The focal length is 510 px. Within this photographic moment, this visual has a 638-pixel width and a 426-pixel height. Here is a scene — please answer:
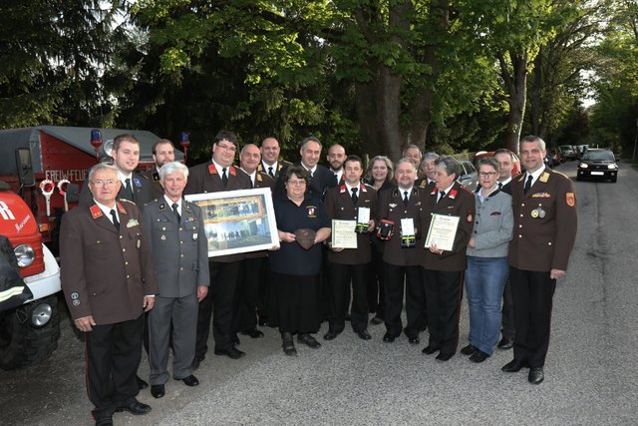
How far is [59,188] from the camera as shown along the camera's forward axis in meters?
8.70

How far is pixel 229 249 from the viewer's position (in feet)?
16.1

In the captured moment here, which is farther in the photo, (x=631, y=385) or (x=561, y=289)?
(x=561, y=289)

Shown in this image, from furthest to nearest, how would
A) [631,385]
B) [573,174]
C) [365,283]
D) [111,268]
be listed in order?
[573,174] > [365,283] > [631,385] > [111,268]

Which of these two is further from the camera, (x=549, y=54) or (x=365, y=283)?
(x=549, y=54)

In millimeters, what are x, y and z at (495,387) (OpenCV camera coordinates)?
(1582, 1560, 4527)

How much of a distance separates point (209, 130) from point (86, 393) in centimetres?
1490

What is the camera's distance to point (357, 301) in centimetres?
579

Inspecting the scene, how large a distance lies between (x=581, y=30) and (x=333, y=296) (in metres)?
32.2

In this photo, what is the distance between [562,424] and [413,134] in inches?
404

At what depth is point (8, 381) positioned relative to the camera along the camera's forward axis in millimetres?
4785

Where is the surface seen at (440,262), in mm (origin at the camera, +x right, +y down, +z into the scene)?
(1221, 503, 5105)

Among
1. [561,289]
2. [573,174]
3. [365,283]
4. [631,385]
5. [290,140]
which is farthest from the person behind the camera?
[573,174]

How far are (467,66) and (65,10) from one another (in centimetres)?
1360

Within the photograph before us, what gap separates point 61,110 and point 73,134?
8.55 meters

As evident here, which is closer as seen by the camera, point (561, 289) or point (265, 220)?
point (265, 220)

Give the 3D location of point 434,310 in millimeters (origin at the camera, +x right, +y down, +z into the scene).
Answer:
(1211, 1027, 5324)

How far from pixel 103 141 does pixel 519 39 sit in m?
9.36

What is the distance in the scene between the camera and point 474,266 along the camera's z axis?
5141mm

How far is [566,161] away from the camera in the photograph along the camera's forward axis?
5244 centimetres

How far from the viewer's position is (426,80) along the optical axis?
42.0 ft

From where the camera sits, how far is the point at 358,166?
18.5ft

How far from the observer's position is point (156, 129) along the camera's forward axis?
1927cm
